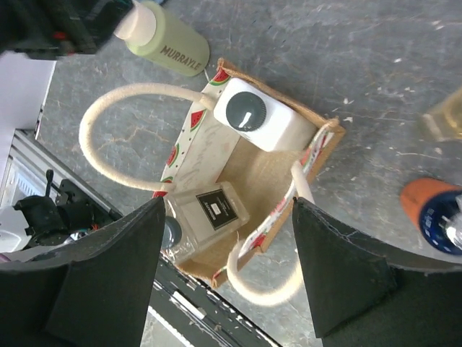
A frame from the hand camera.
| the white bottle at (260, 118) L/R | Right |
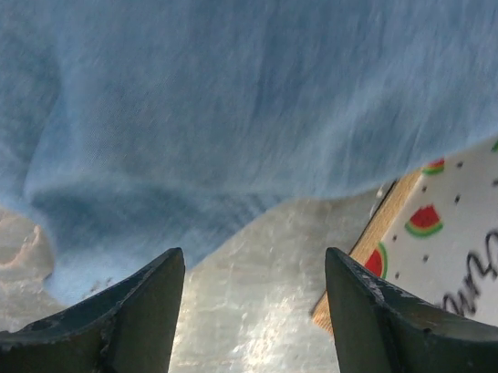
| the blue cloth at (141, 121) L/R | Left |
